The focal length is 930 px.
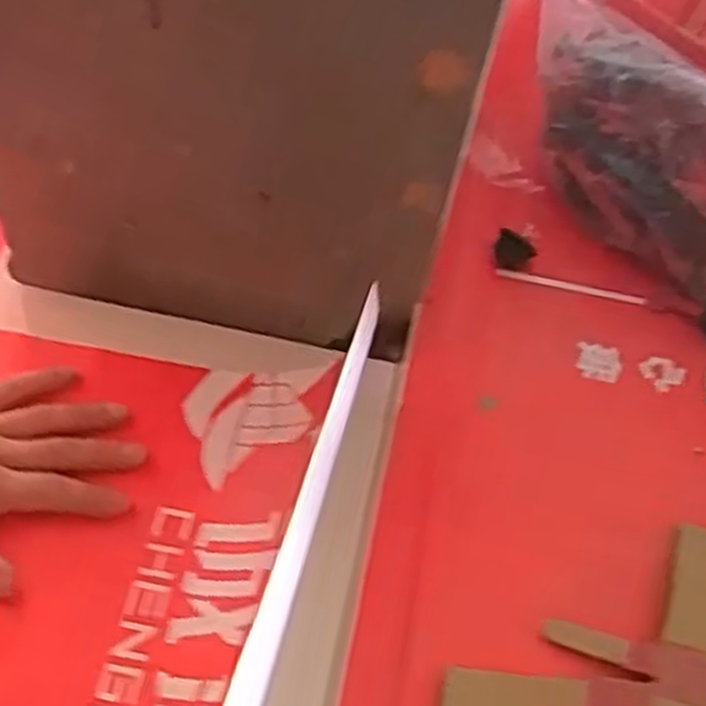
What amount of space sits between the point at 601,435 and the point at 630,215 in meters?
0.165

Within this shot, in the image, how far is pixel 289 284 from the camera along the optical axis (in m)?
0.567

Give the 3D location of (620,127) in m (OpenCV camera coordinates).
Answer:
(0.177, -0.150, 0.638)

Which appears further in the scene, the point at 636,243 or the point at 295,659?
the point at 636,243

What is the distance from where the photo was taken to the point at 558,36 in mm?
653

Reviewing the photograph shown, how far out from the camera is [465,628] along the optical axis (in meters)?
0.511

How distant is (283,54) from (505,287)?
10.80 inches

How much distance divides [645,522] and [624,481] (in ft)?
0.086

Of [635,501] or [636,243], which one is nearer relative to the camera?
[635,501]

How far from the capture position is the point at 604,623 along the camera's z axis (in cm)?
51.6

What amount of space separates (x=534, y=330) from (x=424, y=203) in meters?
0.182

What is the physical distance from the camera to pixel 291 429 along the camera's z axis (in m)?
0.551

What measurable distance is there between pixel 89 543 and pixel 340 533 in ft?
0.472

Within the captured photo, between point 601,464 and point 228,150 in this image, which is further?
point 601,464

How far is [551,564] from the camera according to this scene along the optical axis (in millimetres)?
537

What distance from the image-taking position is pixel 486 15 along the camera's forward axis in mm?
405

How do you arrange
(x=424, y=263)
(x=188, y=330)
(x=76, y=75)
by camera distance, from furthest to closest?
(x=188, y=330) → (x=424, y=263) → (x=76, y=75)

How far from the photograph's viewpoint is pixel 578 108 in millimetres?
644

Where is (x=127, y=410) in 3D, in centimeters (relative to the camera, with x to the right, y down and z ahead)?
(-13.8, 3.5, 56.4)

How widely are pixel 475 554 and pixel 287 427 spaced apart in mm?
130

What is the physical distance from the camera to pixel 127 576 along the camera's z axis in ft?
1.669

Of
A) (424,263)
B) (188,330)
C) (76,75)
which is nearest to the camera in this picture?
(76,75)

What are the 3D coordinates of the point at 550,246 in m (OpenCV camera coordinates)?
(0.139, -0.075, 0.673)
